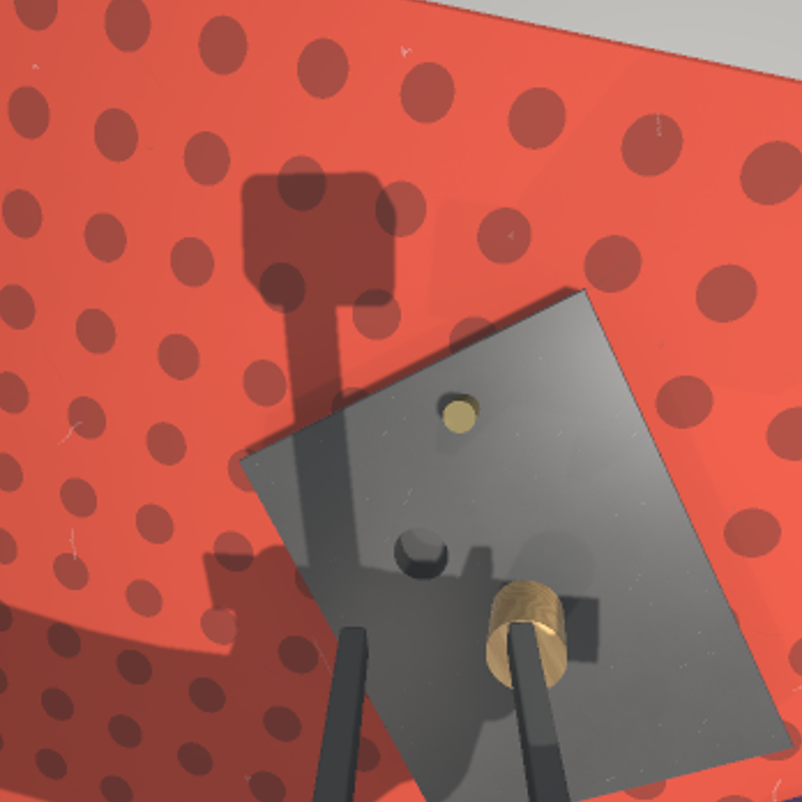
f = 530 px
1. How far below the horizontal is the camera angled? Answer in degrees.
72°
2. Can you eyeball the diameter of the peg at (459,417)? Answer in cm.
1.0 centimetres
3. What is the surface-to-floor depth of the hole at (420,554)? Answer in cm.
1.1 centimetres
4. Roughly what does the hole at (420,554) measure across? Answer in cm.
2.0 centimetres
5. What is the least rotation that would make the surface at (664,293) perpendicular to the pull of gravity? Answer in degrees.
0°
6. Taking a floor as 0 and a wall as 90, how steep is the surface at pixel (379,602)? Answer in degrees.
0°
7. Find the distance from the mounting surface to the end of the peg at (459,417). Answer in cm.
1.3 centimetres
